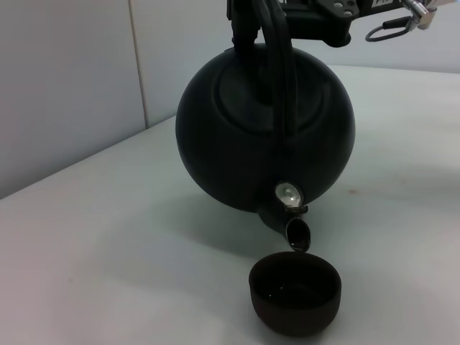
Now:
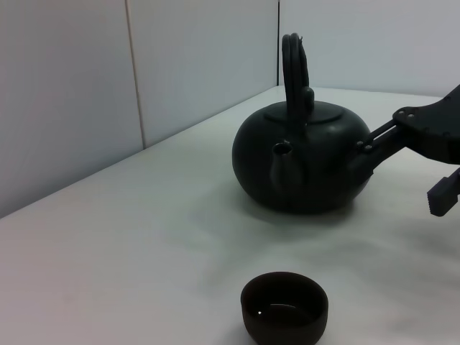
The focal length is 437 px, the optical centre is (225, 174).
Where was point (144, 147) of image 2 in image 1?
[146, 127]
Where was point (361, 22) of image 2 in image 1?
out of view
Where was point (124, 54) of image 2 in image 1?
[125, 29]
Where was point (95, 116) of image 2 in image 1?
[95, 94]
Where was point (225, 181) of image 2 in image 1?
hidden
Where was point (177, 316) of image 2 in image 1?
[182, 298]
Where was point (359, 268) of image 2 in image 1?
[372, 248]
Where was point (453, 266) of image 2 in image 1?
out of view
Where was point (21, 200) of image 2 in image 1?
[22, 181]
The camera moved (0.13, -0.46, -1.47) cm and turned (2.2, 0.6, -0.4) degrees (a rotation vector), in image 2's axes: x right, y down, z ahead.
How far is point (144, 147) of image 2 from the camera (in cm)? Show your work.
In image 1: (146, 127)
Lens distortion: small
With the camera's turn undone = (146, 127) rotated by (-2.2, -0.6, 0.4) degrees = (142, 143)
Disparity in y = 143 - 147 = -4 px, too small to triangulate
Estimated depth ≈ 58.5 cm
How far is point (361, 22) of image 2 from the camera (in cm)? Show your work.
In image 1: out of view, so can't triangulate
Estimated depth ≈ 75.4 cm
